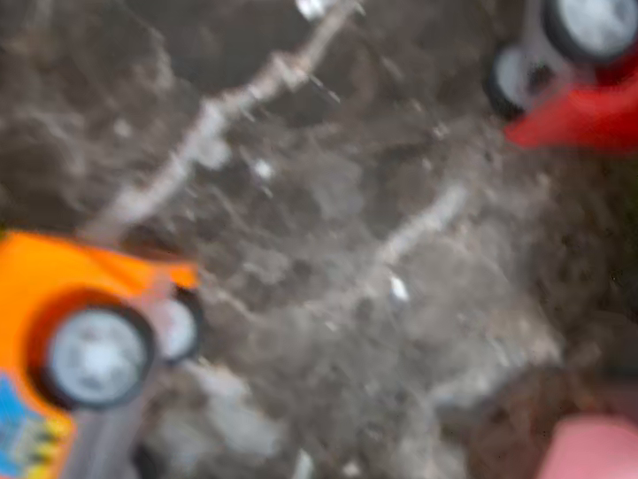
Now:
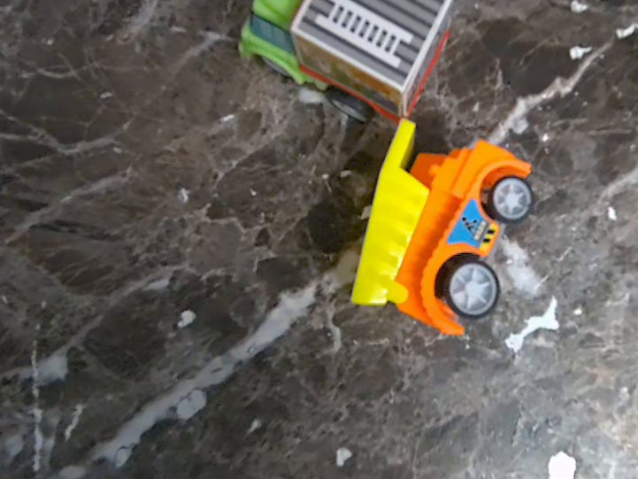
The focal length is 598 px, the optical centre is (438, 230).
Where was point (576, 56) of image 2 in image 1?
[311, 11]
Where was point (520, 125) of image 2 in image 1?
[214, 151]
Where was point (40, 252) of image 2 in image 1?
out of view
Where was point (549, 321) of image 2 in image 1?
out of view
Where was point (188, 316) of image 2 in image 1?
out of view
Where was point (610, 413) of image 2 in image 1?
out of view
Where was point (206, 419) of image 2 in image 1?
out of view
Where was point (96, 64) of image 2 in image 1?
out of view
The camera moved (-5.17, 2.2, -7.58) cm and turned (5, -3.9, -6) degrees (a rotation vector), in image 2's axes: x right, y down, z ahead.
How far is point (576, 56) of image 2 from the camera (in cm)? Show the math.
In image 1: (311, 11)
Lens distortion: small, but non-square pixels can throw off triangulation
Depth ≈ 17.7 cm
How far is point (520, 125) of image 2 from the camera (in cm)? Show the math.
In image 1: (214, 151)
Lens distortion: small
Without the rotation = (214, 151) rotated by (-5, 3.9, 6) degrees = (267, 185)
Disparity in x = 267 - 520 = -253 px
Pixels from centre = 267 - 438 = -171 px
Depth = (focal length * move right - pixels from centre * move ahead) / disparity = (598 * (-5.17) - (-171) * (-7.58)) / (-253) = (-3091.66 - 1296.18) / (-253) = -4387.84 / (-253) = 17.3 cm
